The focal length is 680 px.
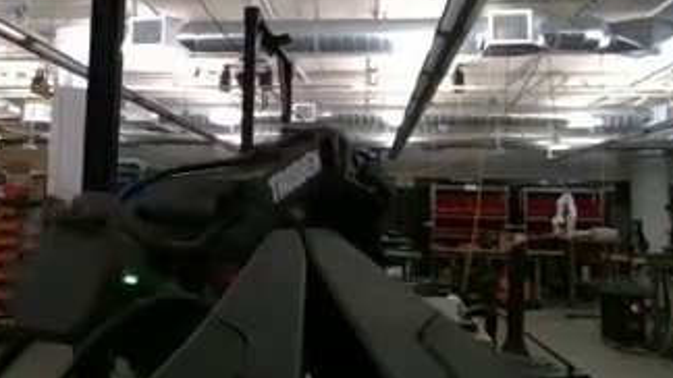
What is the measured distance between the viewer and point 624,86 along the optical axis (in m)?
5.518

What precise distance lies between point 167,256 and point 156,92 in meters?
5.221

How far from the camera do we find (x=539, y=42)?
5.071 meters

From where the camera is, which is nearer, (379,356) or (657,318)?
(379,356)

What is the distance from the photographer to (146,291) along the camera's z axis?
352 mm

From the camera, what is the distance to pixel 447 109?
5469 mm

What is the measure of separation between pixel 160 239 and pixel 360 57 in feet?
16.634

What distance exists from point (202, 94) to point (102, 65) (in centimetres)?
470.9

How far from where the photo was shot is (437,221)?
5.280m

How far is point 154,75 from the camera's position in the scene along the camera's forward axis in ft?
17.279

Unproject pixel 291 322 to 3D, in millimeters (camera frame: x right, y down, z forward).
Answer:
(-5, 14, 74)

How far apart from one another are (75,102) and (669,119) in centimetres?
467.4

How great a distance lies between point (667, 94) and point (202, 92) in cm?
362.8

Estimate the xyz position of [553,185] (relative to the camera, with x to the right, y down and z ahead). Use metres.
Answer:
(1.676, -0.034, 5.621)

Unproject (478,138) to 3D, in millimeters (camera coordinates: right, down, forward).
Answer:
(1090, -409, 5517)

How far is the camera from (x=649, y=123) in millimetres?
5658

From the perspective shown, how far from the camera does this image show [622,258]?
5.532m

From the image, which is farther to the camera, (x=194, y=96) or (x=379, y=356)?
(x=194, y=96)

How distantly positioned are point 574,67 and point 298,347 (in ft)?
19.034

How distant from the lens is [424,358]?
6.8 centimetres

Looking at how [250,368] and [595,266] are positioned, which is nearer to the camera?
[250,368]
